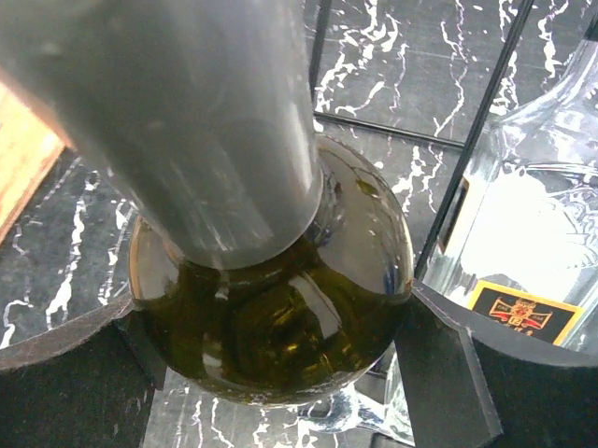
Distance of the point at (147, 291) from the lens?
approximately 3.9 in
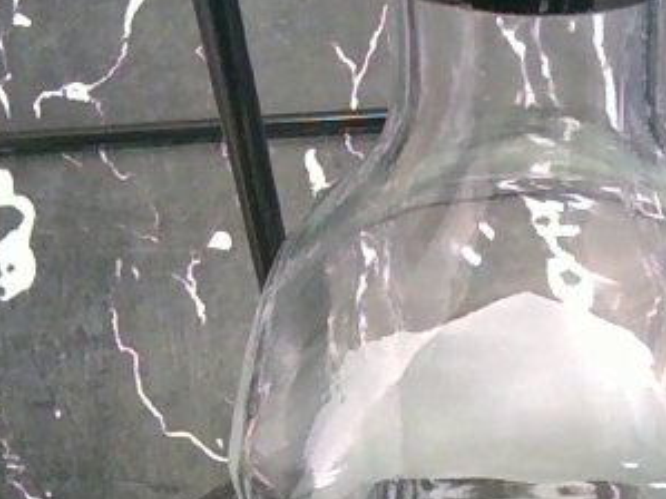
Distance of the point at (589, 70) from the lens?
approximately 3.6 in
